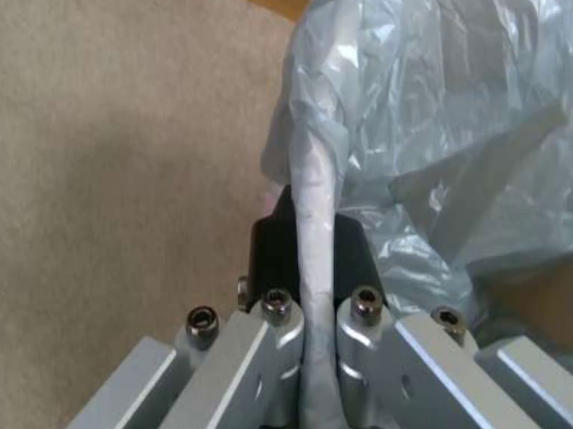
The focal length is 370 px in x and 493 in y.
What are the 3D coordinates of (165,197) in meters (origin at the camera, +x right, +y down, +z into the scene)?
(-0.108, -0.012, 0.324)

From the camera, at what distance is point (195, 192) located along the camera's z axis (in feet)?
1.109

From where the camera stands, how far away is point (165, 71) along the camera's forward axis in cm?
35.1

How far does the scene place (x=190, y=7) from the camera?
381 mm

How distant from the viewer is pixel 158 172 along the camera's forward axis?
326 millimetres

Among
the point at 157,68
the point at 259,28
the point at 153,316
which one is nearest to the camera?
the point at 153,316

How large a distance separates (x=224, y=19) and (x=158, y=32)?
0.246 ft

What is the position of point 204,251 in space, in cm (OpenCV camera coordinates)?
(-7.4, 2.5, 32.9)

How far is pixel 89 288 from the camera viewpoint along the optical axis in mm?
281

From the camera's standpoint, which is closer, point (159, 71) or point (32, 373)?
point (32, 373)

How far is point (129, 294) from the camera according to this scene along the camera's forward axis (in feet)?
0.960

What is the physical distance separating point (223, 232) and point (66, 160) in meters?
0.140

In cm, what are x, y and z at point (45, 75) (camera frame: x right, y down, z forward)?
(-20.6, -8.9, 30.1)

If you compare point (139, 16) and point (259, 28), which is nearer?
point (139, 16)

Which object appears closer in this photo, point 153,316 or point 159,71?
point 153,316

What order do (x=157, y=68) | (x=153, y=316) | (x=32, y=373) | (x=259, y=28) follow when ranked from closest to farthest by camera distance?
1. (x=32, y=373)
2. (x=153, y=316)
3. (x=157, y=68)
4. (x=259, y=28)

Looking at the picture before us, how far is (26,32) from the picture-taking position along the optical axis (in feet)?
0.990

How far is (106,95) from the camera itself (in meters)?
0.320

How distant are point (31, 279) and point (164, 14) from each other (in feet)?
0.734

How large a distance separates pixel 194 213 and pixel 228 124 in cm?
8.0

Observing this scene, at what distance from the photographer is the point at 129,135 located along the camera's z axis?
0.322 m

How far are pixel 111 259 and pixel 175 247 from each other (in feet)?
0.172

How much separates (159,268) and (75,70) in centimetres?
15.2
